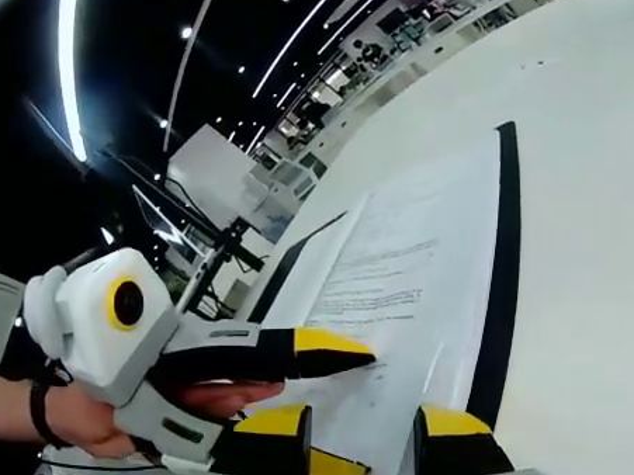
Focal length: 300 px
### Which of the spot at pixel (451, 69) and the spot at pixel (397, 337) is at the greater distance from the camera?
the spot at pixel (451, 69)

### Give me the depth of the spot at pixel (177, 165). Give it in cm. A rough figure will do. Write numbers in words.
four hundred forty-one centimetres

### Quick one: depth of the spot at pixel (346, 35) (cm)? A rough figure will do. Write numbers in words.
four hundred ninety-four centimetres

### Checking: how far is the spot at pixel (451, 69) from the spot at pixel (419, 139) (cm)? A rough figure will do. Write numbers in words.
forty centimetres

### Now find how far the spot at pixel (367, 96) is from the spot at pixel (177, 165). Give it in cm. A rough figure will do. Write numbers in words.
three hundred twenty-five centimetres

### What's the camera depth reading for the spot at pixel (419, 139) (cm)? A rough figure will do. Write numbers in words.
forty-one centimetres

